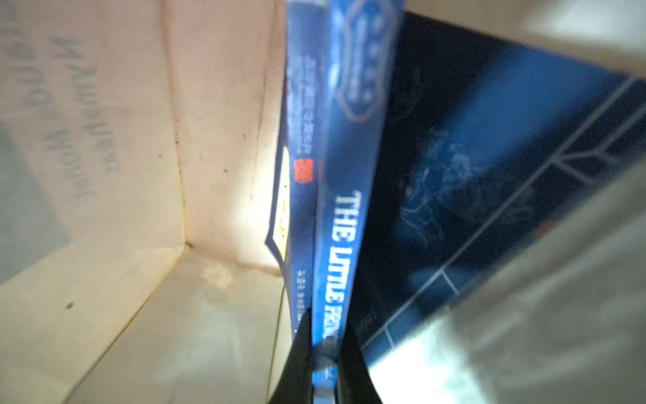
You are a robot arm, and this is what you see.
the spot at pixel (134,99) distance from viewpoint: 14.4 centimetres.
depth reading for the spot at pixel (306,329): 8.1 centimetres.
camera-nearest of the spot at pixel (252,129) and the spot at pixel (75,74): The spot at pixel (75,74).
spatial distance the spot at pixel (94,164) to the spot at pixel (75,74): 4.7 centimetres.
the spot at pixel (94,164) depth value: 13.7 centimetres.
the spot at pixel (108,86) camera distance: 12.9 centimetres.
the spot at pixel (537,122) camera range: 5.9 centimetres.
